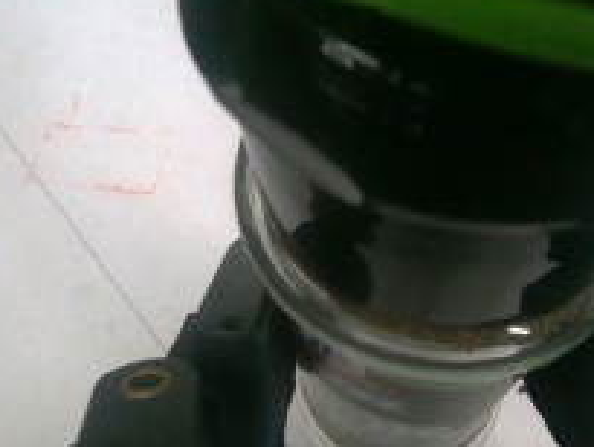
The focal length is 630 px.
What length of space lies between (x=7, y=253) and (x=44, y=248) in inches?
0.43

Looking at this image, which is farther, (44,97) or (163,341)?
(44,97)

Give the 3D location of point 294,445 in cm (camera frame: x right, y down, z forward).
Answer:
(0.0, 5.3, 15.0)

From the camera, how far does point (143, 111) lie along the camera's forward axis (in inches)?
8.32

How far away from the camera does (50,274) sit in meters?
0.184

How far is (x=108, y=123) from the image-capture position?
8.29 inches

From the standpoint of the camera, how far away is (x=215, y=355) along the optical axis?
0.225ft

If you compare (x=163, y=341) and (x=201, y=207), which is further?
(x=201, y=207)

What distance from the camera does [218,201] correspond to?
7.46 inches

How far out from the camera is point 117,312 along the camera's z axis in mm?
175

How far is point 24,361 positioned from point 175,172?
6.7 centimetres

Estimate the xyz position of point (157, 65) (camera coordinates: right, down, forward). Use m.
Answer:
(-0.047, -0.054, 0.222)

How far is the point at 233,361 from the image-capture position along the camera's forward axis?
6.8cm

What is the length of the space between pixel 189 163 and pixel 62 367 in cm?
6.9

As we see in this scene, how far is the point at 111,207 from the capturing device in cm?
19.3

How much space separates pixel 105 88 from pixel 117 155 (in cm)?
2.9

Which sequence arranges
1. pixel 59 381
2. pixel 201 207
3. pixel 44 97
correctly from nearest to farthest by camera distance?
pixel 59 381 < pixel 201 207 < pixel 44 97

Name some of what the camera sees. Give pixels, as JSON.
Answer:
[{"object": "clear glass jar", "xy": [421, 314]}]
